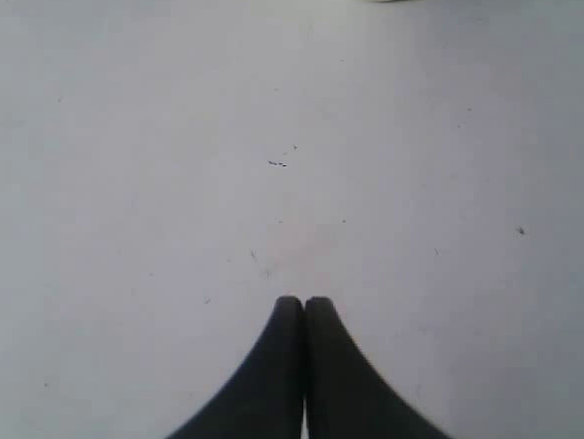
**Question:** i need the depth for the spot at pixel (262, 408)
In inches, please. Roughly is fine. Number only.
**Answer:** 3

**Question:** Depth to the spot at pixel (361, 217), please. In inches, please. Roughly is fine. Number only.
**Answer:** 10

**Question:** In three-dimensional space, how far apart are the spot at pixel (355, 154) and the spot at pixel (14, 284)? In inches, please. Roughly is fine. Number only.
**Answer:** 9

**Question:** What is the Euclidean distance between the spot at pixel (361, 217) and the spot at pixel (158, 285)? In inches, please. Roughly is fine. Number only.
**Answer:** 5

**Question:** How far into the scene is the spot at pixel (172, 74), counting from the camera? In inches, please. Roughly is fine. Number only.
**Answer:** 16

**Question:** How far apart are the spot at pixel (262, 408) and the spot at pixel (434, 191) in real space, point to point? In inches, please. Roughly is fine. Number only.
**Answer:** 8

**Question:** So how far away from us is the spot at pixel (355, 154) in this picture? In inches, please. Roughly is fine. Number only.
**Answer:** 12

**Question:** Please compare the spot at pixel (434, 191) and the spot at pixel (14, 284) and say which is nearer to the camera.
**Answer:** spot at pixel (434, 191)

